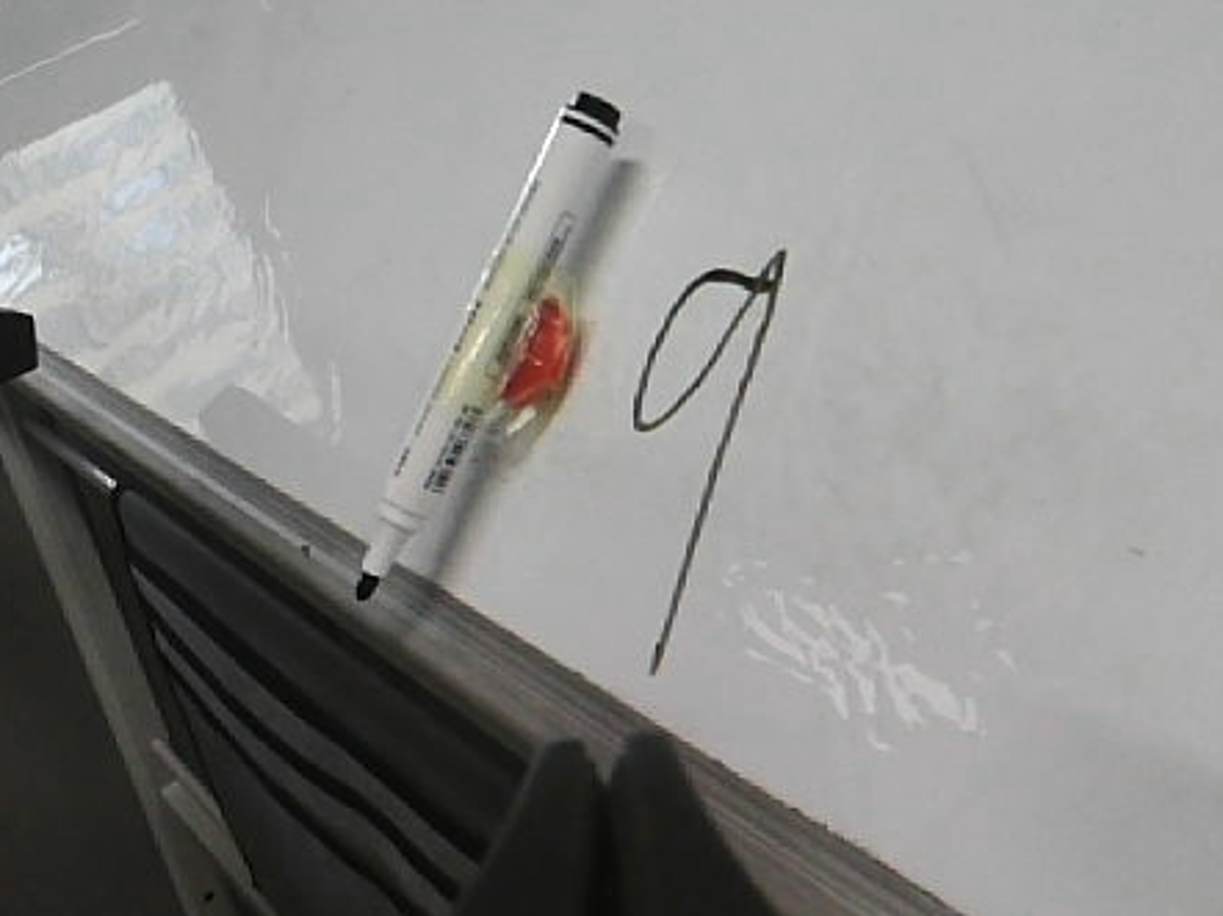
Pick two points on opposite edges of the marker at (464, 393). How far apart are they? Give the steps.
Physical span ~ 13.9 cm
Edges: (367, 600), (603, 99)
Span in the image = sqrt((603 - 367)**2 + (600 - 99)**2) = 554 px
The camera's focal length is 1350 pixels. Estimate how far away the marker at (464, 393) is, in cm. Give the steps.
Distance = focal length * physical span / span in the image = 1350 * 13.9 / 554 = 33.9 cm
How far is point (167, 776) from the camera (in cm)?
92.0
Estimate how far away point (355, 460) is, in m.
0.41
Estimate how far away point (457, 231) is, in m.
0.40
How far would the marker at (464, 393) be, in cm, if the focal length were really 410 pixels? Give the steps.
Distance = focal length * physical span / span in the image = 410 * 13.9 / 554 = 10.3 cm
